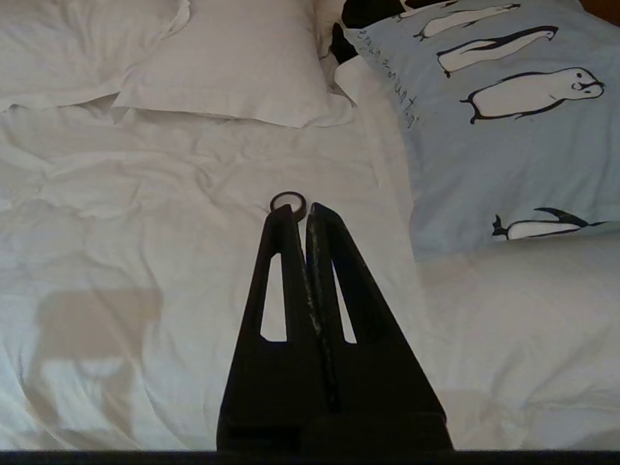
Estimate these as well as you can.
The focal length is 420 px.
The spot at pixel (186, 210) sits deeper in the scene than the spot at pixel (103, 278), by 10.5 centimeters.
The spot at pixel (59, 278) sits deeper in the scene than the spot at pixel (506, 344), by 13.5 centimeters.
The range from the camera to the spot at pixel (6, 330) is 47.6 centimeters.
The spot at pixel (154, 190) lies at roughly 68.0 centimeters from the camera.
